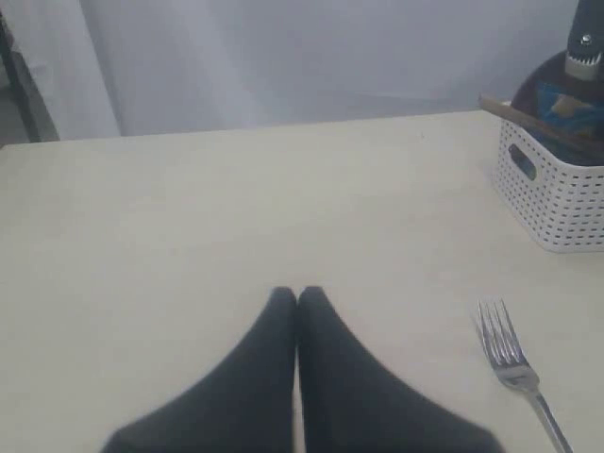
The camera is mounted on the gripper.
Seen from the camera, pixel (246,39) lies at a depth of 66.9 centimeters.
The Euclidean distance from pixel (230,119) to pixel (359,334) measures 46.3 centimeters.
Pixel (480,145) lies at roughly 62.7 centimeters from the camera.
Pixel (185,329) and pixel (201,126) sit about 42.4 centimeters from each other.
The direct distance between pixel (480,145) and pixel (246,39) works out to 35.8 centimeters.
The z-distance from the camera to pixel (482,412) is 31.0 centimeters.
